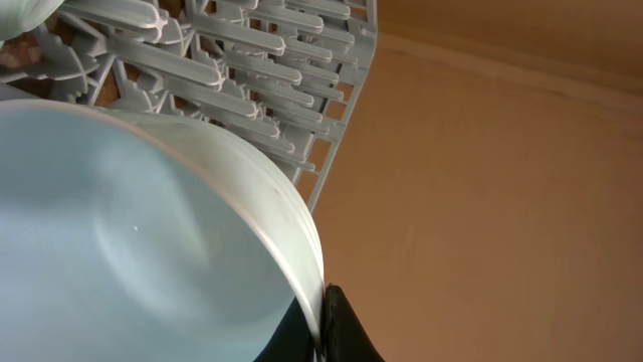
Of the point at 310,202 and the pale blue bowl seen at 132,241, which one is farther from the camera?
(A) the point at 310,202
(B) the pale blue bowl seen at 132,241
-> A
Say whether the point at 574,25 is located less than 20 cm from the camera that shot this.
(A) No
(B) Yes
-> A
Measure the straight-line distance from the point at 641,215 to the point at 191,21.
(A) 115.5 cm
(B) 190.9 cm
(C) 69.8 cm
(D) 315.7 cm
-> C
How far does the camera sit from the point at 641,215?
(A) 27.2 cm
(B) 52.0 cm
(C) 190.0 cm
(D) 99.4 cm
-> B
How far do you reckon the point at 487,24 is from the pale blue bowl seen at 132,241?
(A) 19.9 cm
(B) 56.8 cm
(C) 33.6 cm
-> B
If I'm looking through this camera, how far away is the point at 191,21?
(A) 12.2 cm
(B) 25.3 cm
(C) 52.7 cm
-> B
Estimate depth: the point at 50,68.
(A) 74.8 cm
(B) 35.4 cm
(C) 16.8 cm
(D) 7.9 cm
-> C
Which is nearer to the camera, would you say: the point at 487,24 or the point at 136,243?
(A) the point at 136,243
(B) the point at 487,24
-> A
